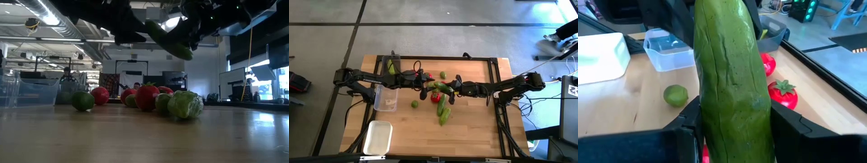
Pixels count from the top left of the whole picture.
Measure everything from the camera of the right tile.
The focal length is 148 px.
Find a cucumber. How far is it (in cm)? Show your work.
Position in the image: (732, 81)
Endpoints: (699, 86), (765, 77)
Apparent size = sqrt((765 - 699)^2 + (86 - 77)^2) = 67 px
Physical size ≈ 3.9 cm
Distance from the camera = focal length * physical size / apparent size = 148 * 3.9 / 67 = 8.6 cm
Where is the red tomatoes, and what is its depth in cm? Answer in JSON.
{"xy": [783, 93], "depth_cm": 28.4}
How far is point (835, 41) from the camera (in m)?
2.303
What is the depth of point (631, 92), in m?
0.374
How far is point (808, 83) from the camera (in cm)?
39.3
